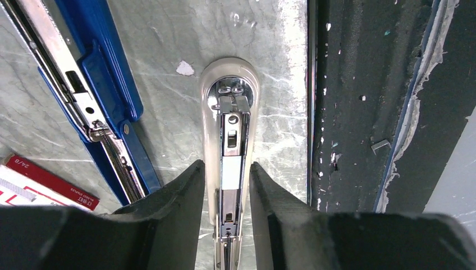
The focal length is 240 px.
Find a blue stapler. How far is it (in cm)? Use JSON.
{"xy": [65, 27], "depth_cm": 9.9}
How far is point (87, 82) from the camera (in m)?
0.111
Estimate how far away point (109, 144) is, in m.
0.137
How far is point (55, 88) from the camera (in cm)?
10.8
